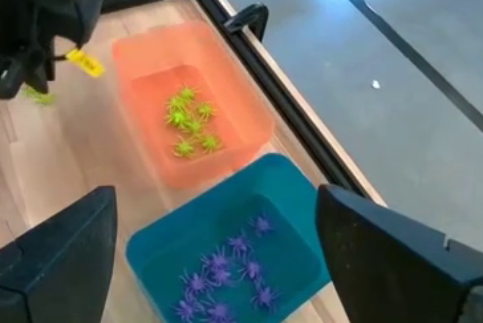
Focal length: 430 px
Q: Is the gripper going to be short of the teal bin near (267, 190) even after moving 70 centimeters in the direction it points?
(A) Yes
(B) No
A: B
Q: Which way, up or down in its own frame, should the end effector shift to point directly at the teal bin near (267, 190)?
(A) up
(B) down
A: B
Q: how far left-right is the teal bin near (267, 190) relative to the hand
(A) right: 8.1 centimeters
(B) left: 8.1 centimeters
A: A
